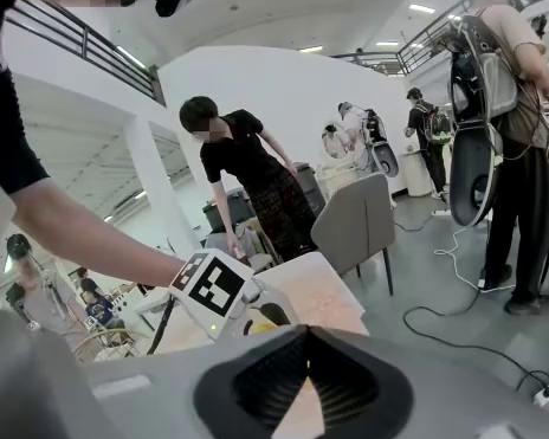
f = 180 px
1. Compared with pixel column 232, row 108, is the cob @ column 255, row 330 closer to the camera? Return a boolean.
I can't find the cob in this picture.
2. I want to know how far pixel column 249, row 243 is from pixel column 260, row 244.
My estimate is 10.5 cm.
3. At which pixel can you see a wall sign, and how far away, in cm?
I can't spot any wall sign.
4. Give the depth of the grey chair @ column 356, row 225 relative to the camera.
The depth is 69.1 cm.
